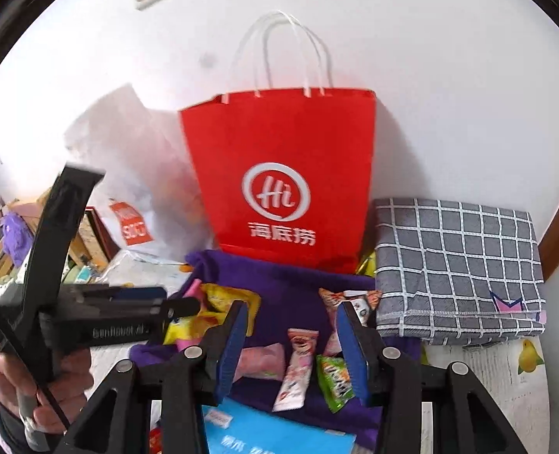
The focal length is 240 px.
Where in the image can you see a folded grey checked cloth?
(458, 269)

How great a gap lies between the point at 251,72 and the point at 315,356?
0.398 m

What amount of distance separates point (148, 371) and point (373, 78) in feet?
1.196

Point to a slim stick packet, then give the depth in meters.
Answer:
(297, 366), 0.233 meters

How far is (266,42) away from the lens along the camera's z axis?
26.2 centimetres

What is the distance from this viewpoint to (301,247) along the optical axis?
1.098 ft

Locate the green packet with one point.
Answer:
(336, 378)

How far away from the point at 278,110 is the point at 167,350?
0.320 metres

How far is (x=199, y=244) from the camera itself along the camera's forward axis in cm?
40.0

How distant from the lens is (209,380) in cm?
6.4

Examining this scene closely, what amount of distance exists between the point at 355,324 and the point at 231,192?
254 millimetres

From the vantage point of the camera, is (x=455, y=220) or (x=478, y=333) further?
(x=455, y=220)

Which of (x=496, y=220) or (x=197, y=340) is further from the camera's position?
(x=496, y=220)

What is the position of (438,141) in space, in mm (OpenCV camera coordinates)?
(234, -134, 286)

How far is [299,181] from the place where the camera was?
0.887 ft

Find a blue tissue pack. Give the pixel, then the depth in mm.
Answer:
[280, 447], 143 mm

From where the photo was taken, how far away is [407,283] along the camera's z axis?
274 mm

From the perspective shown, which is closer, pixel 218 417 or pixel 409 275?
pixel 218 417

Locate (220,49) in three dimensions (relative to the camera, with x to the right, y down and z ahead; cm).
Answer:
(-9.2, -26.8, 27.9)

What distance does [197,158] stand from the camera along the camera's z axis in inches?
11.32

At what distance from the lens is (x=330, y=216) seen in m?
0.290
